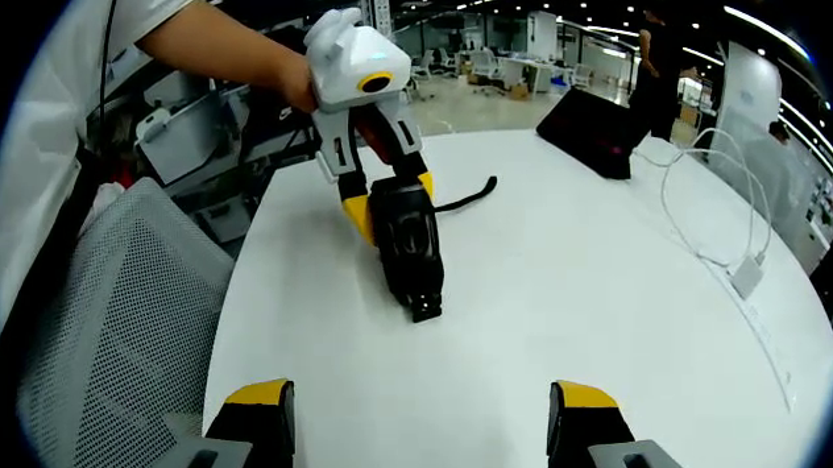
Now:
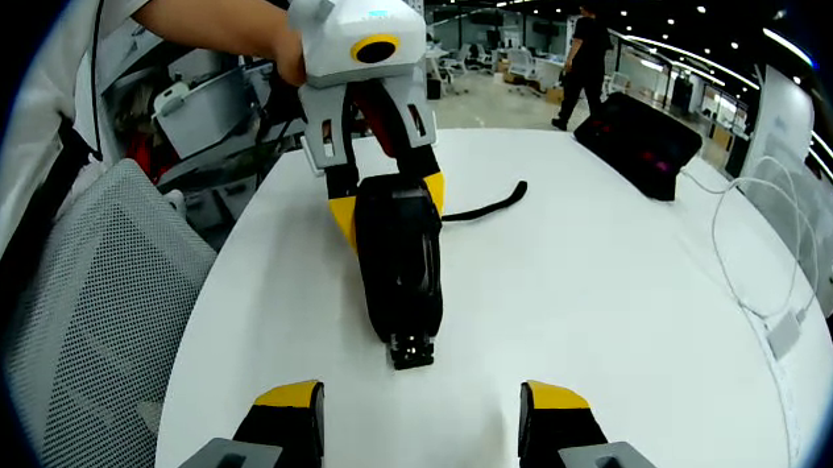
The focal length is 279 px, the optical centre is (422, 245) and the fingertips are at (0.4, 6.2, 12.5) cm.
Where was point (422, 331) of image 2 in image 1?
[430, 290]
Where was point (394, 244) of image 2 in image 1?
[405, 223]
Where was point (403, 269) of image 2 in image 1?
[415, 239]
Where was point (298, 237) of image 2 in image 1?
[307, 237]
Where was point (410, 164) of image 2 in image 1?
[405, 167]
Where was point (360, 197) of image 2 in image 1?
[373, 193]
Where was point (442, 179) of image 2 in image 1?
[430, 178]
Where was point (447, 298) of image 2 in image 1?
[444, 269]
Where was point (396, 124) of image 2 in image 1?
[389, 137]
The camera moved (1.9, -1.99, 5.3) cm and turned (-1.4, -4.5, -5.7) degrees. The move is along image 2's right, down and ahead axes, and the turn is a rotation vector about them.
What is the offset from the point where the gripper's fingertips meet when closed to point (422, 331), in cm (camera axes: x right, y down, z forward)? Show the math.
Match in image 1: (430, 290)
Lens distortion: small
Corrected for the turn = (430, 290) rotated by (1.4, 4.5, 5.7) degrees = (448, 285)
Disparity in y = 285 - 331 = -46 px
Pixels from centre = 285 - 245 = 40 px
Depth = (focal length · move down - pixels from centre · move ahead) / disparity = (279 · (-1.99) - 40 · 5.3) / (-46) = (-555.21 - 212) / (-46) = -767.21 / (-46) = 16.7 cm
Right of the camera ≈ 0.0 cm
Down from the camera ≈ 5.3 cm
Offset = (right, down, depth) - fingertips = (0.0, 5.3, 16.7) - (0.4, 6.2, 12.5) = (-0.4, -0.9, 4.2) cm
Would closing now pinch that exact spot? no
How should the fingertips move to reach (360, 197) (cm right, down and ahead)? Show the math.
Match in image 1: (373, 193)
Lens distortion: small
Corrected for the turn = (373, 193) rotated by (1.4, 4.5, 5.7) degrees = (401, 183)
Disparity in x = 401 - 360 = 41 px
Pixels from centre = 401 - 422 = -21 px
Depth = (focal length · move right - pixels from centre · move ahead) / disparity = (279 · 1.9 - (-21) · 5.3) / 41 = (530.1 - (-111.3)) / 41 = 641.4 / 41 = 15.6 cm
Right of the camera ≈ -3.6 cm
Down from the camera ≈ -2.8 cm
Offset = (right, down, depth) - fingertips = (-3.6, -2.8, 15.6) - (0.4, 6.2, 12.5) = (-4.0, -9.0, 3.1) cm
Would closing now pinch that exact spot? no
